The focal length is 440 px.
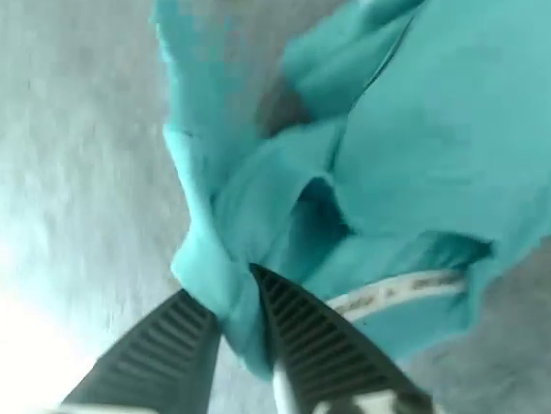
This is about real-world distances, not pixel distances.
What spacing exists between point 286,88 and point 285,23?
3.4 cm

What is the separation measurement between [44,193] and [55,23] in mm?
100

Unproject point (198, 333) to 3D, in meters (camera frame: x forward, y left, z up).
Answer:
(0.102, 0.018, -0.030)

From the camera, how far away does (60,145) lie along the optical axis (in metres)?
0.259

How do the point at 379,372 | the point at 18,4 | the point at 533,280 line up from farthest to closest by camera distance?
the point at 18,4
the point at 533,280
the point at 379,372

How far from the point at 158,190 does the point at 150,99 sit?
5.2 centimetres

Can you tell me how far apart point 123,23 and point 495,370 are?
279mm

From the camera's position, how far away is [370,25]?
7.83 inches

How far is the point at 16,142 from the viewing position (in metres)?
0.263

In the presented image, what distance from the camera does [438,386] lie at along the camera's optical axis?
0.243 meters

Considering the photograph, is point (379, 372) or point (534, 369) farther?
point (534, 369)

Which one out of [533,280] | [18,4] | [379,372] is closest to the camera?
[379,372]

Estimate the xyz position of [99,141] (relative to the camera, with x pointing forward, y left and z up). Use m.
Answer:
(0.254, 0.103, 0.038)

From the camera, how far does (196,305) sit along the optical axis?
11.3cm

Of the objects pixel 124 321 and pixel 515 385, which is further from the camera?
pixel 124 321

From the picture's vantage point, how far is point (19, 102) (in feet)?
0.852

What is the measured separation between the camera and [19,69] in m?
0.257

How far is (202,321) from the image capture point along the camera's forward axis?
0.107m

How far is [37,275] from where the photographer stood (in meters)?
0.272

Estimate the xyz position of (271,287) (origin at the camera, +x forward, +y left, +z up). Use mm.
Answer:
(124, 1, -23)

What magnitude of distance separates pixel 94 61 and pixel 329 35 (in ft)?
0.447

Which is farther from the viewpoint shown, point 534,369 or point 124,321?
point 124,321
